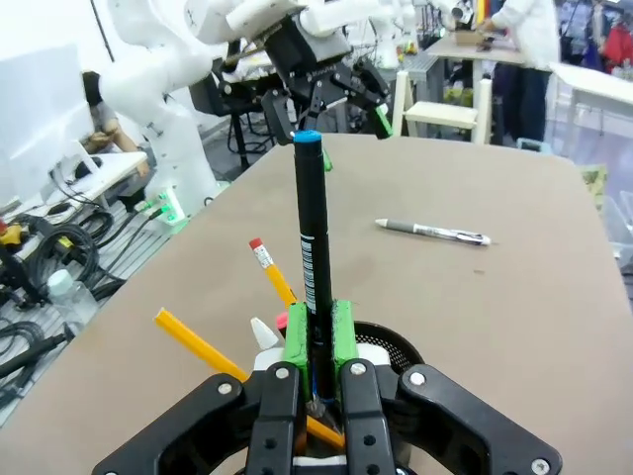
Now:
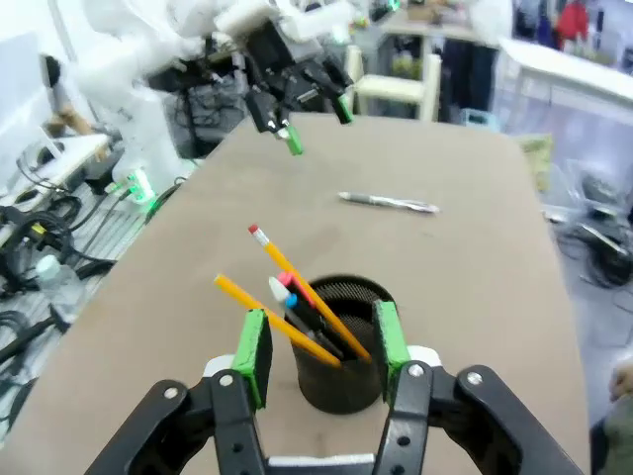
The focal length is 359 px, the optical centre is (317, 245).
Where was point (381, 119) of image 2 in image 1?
[427, 140]
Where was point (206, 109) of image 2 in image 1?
[259, 136]
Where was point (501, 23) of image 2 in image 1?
[549, 46]
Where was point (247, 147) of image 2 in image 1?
[279, 168]
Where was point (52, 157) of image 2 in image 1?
[89, 172]
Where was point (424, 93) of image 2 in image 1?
[476, 118]
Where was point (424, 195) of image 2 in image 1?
[474, 223]
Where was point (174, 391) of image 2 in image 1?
on the gripper
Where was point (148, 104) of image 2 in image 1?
[180, 119]
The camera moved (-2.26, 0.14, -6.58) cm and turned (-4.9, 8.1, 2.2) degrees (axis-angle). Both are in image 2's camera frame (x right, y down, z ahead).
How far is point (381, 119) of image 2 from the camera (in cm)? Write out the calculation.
Match in image 1: (427, 140)
Lens distortion: too large to triangulate
Estimated depth ≈ 71.7 cm
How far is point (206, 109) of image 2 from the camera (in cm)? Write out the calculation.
Match in image 1: (259, 136)
Lens distortion: too large to triangulate
Estimated depth ≈ 312.4 cm
